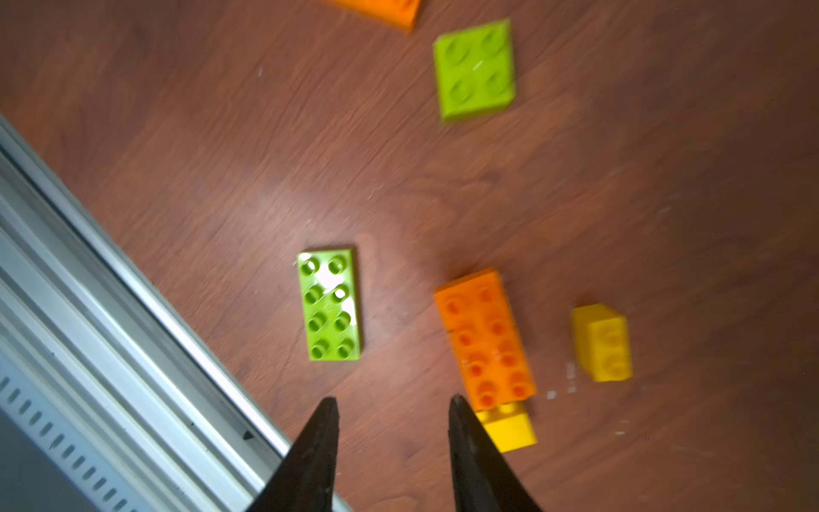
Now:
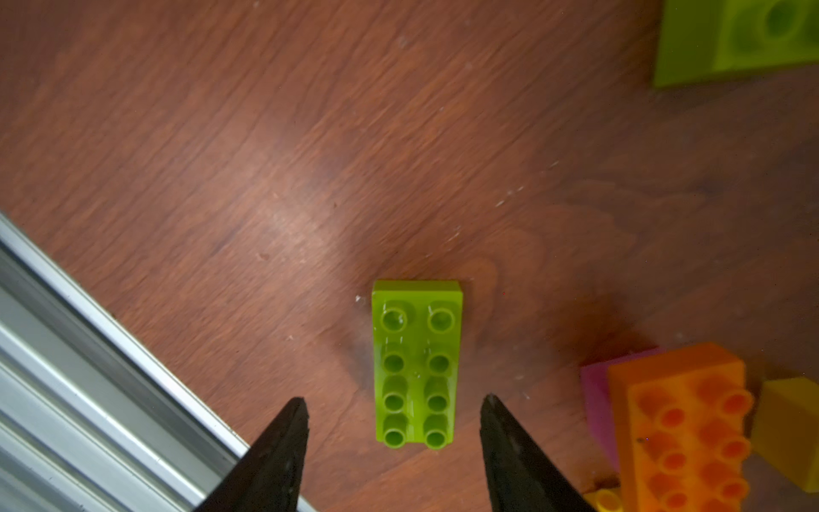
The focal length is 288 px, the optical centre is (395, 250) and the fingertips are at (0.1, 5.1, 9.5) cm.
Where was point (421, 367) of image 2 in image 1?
[330, 303]
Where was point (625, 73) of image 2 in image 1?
[426, 117]
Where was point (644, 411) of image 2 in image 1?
[449, 310]
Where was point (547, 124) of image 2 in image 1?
[388, 149]
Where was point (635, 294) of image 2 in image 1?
[465, 249]
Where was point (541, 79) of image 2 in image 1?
[380, 125]
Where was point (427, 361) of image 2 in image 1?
[330, 296]
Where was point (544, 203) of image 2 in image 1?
[396, 194]
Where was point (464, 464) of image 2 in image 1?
[377, 386]
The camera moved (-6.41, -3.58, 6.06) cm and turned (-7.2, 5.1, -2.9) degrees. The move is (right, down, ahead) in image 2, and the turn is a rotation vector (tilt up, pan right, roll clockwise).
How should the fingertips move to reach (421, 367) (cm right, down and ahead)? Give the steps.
In image 1: (330, 303)
Lens distortion: small
With the camera's turn undone = (330, 303) rotated by (7.2, -5.1, 2.9) degrees = (302, 263)
Disparity in x = 302 - 421 = -119 px
Pixels from centre = 302 - 395 = -93 px
Depth = (focal length * move right - pixels from centre * move ahead) / disparity = (288 * (-6.41) - (-93) * 6.06) / (-119) = (-1846.08 - (-563.58)) / (-119) = -1282.5 / (-119) = 10.8 cm
Right of the camera ~ 1.0 cm
Down from the camera ~ 4.1 cm
Offset = (right, down, depth) - fingertips = (1.0, 4.1, 10.8) - (0.1, 5.1, 9.5) = (0.9, -1.0, 1.3) cm
Between the fingers? no
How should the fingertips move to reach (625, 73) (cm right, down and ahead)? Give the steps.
In image 1: (426, 117)
Lens distortion: small
With the camera's turn undone = (426, 117) rotated by (7.2, -5.1, 2.9) degrees = (410, 73)
Disparity in x = 410 - 625 = -215 px
Pixels from centre = 410 - 395 = 15 px
Depth = (focal length * move right - pixels from centre * move ahead) / disparity = (288 * (-6.41) - 15 * 6.06) / (-215) = (-1846.08 - 90.9) / (-215) = -1936.98 / (-215) = 9.0 cm
Right of the camera ~ 7.2 cm
Down from the camera ~ -5.2 cm
Offset = (right, down, depth) - fingertips = (7.2, -5.2, 9.0) - (0.1, 5.1, 9.5) = (7.1, -10.3, -0.5) cm
Between the fingers? no
